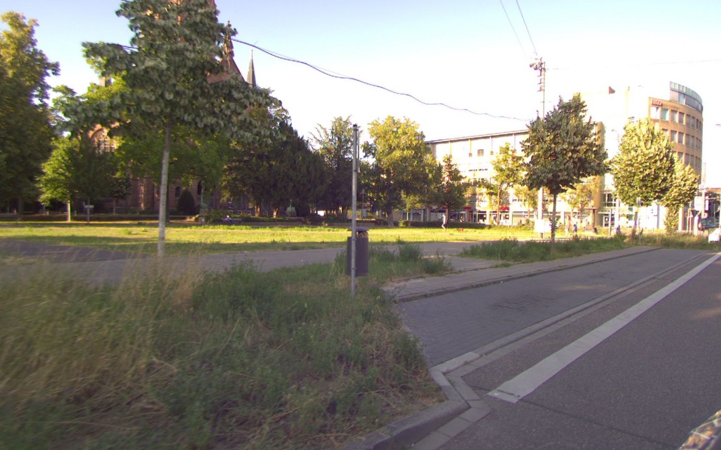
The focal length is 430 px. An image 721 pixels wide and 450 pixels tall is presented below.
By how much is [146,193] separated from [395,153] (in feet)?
114

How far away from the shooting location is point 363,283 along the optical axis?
8.02 metres

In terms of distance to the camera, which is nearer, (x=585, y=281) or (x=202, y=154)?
(x=585, y=281)

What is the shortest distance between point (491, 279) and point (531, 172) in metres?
9.42

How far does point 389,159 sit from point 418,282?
47.5 meters

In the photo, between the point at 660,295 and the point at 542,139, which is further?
the point at 542,139

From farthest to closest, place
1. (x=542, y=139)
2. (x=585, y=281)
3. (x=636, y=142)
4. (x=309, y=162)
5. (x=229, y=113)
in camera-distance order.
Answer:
1. (x=309, y=162)
2. (x=636, y=142)
3. (x=542, y=139)
4. (x=585, y=281)
5. (x=229, y=113)

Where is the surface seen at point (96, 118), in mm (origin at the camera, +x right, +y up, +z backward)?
(-3671, 1420, -5975)

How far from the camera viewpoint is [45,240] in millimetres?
16607

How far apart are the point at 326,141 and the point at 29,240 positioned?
146 ft

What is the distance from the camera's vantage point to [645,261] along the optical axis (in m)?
16.2

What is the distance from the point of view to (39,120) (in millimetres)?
48555

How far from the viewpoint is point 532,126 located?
18.1m

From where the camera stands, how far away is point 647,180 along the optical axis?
89.4 ft

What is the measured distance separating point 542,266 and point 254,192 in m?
38.2

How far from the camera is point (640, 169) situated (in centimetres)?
2684

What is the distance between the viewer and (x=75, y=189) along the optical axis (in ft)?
113

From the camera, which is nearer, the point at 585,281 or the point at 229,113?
the point at 229,113

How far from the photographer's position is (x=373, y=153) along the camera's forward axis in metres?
63.2

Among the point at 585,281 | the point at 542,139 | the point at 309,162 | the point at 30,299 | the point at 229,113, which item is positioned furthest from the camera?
the point at 309,162

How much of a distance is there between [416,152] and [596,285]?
162 ft

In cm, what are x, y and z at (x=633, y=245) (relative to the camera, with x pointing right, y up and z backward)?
(1517, -109, -2431)

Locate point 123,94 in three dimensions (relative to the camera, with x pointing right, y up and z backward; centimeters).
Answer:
(-320, 169, -579)
